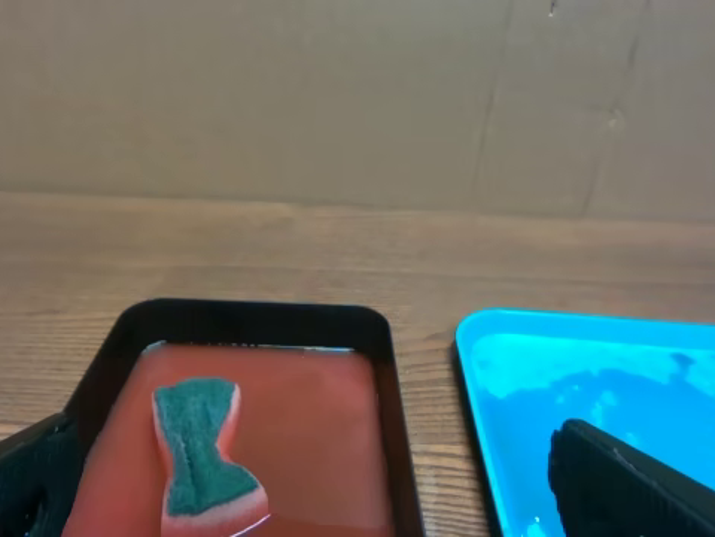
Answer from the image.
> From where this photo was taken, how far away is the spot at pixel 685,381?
0.370 m
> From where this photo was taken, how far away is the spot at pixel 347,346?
0.363 m
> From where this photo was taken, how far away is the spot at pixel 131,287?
0.425 m
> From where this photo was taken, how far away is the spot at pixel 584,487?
0.088 m
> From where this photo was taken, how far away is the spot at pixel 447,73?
0.557 m
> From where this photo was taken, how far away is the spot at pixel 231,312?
0.345 m
